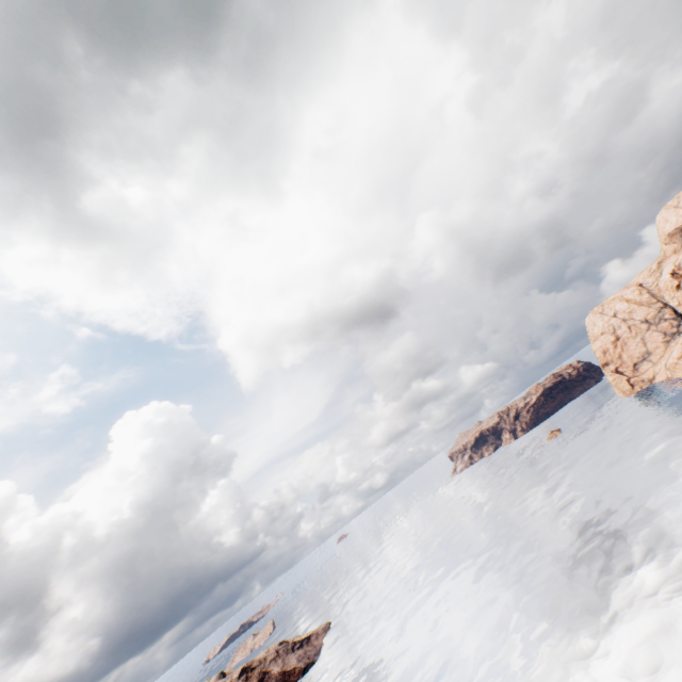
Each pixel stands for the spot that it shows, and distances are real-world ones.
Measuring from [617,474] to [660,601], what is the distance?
126 ft

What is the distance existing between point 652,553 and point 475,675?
28.5 m

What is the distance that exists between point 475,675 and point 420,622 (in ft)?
89.2

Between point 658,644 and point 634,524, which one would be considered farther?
point 634,524

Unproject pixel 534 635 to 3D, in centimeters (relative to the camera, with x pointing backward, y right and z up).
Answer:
(-4559, 2586, -3940)

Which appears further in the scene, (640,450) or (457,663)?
(640,450)

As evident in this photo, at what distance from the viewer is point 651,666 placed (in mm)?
32000

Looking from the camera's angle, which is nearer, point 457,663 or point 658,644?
point 658,644

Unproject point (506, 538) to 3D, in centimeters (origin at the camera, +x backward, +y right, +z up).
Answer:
(-7800, 3790, -4522)

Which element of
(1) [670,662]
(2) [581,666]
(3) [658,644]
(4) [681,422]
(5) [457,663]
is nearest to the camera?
(1) [670,662]

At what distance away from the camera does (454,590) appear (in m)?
72.7

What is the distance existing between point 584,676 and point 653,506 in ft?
97.8

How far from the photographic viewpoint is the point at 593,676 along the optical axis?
35.0 meters

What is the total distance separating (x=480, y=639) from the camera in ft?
172

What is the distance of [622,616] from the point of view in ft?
128

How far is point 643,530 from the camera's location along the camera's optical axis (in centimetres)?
4944

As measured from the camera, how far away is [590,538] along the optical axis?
56156 mm

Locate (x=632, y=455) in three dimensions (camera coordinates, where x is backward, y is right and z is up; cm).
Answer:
(-7225, 6175, -2427)

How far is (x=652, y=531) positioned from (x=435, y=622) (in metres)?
42.1

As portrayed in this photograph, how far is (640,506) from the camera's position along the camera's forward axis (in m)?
54.6

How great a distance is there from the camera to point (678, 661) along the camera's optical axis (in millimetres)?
30828

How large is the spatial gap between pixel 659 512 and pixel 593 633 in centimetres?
2275

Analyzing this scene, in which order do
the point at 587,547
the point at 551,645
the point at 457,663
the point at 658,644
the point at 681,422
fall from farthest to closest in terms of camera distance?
the point at 681,422, the point at 587,547, the point at 457,663, the point at 551,645, the point at 658,644
